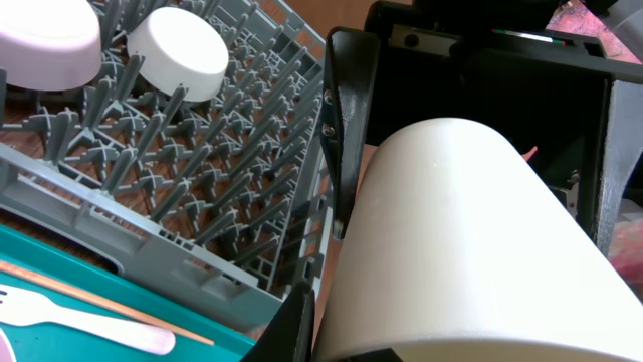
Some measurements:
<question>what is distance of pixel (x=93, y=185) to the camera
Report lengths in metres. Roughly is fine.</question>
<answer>0.32 metres.</answer>
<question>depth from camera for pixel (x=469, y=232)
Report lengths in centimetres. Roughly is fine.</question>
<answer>7 centimetres.</answer>
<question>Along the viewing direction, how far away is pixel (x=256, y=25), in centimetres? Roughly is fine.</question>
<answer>58 centimetres.</answer>
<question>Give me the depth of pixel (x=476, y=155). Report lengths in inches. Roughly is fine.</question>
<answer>4 inches.</answer>
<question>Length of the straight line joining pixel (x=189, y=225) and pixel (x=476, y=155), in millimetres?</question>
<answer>344 millimetres.</answer>
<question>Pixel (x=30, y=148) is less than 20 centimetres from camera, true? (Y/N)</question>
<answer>N.</answer>
